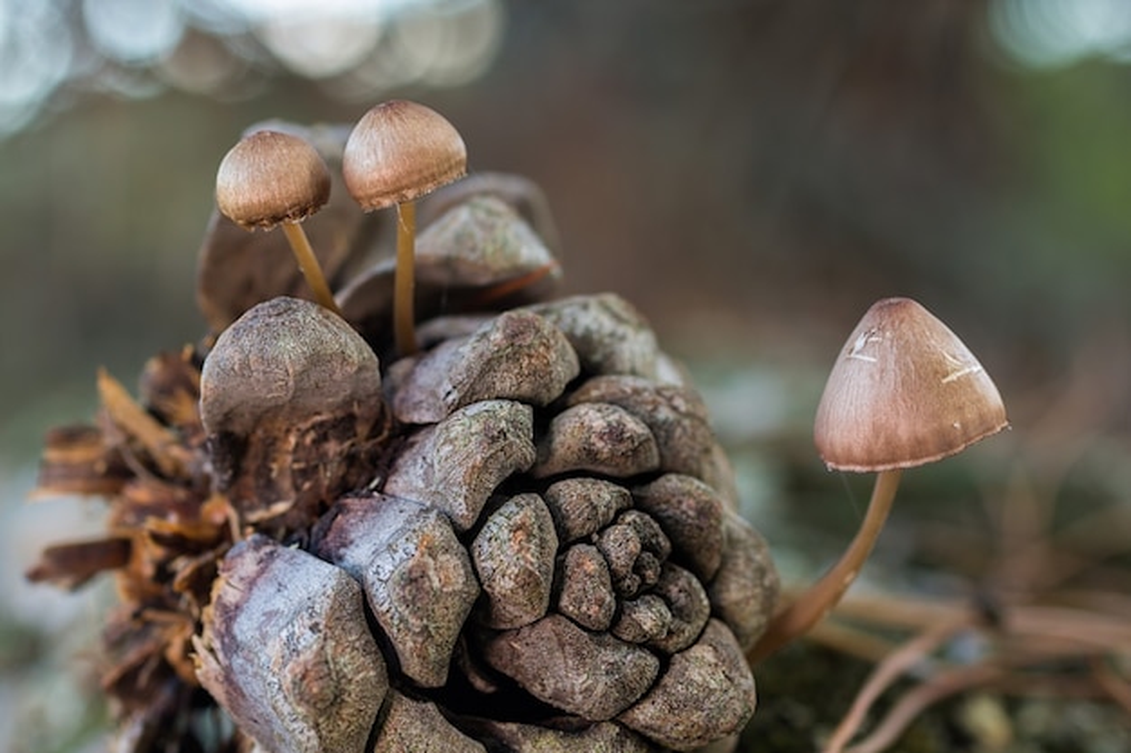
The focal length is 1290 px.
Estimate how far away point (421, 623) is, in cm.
10.7
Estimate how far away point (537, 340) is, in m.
0.121
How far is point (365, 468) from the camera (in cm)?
12.4
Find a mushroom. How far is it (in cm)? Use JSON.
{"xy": [889, 428], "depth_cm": 11.3}
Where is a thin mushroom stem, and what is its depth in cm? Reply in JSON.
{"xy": [833, 576], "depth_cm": 13.3}
